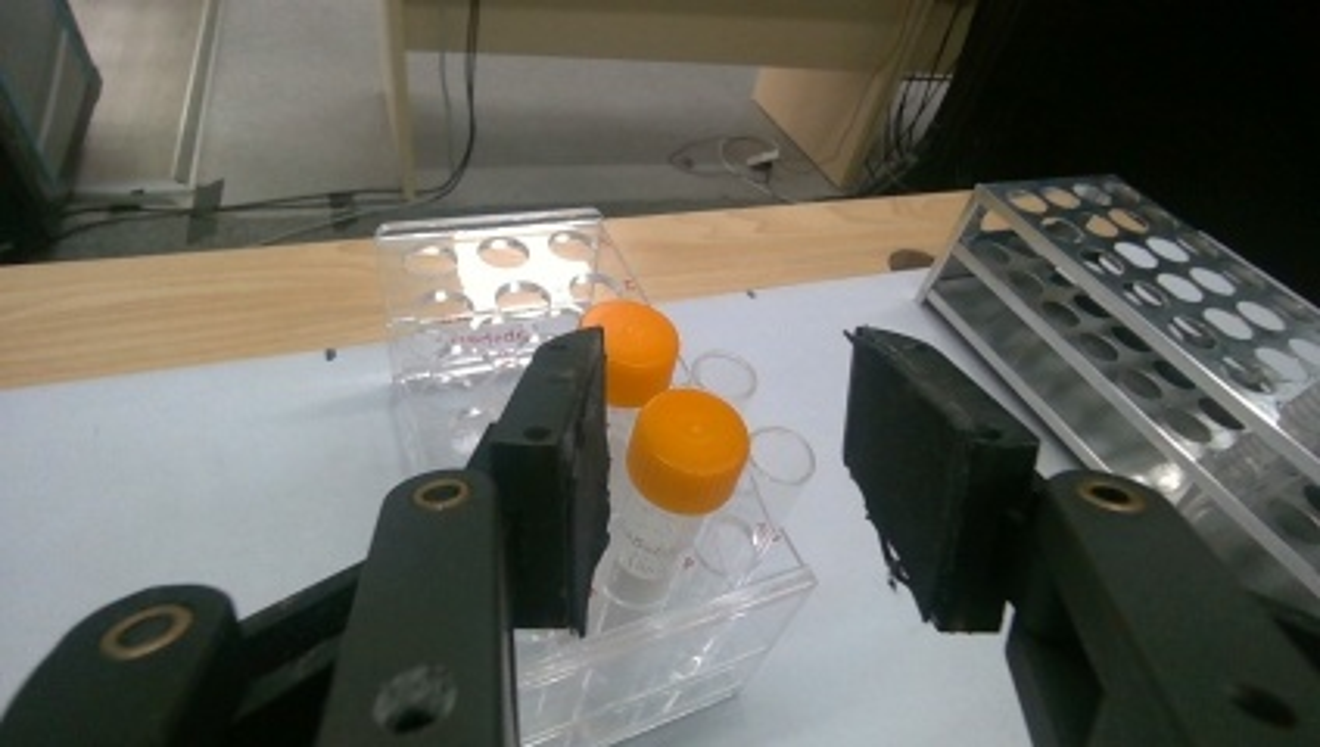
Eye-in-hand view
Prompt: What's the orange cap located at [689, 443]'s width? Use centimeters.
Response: around 1.9 centimeters

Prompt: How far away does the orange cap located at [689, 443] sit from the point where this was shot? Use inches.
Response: around 4.6 inches

